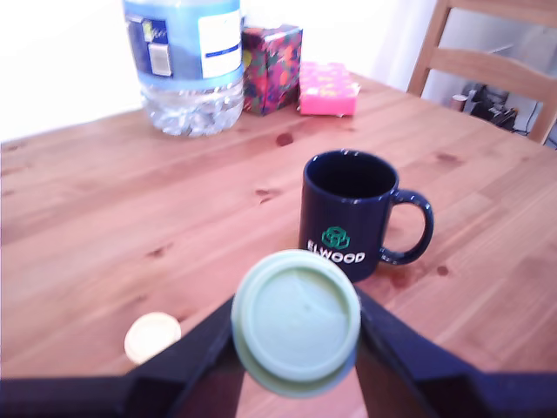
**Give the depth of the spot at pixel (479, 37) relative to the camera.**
About 1.227 metres

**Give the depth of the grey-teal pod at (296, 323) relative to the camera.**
About 0.099 metres

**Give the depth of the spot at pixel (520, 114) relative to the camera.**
About 1.278 metres

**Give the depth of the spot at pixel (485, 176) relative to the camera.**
About 0.521 metres

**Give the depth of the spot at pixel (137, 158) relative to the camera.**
About 0.534 metres

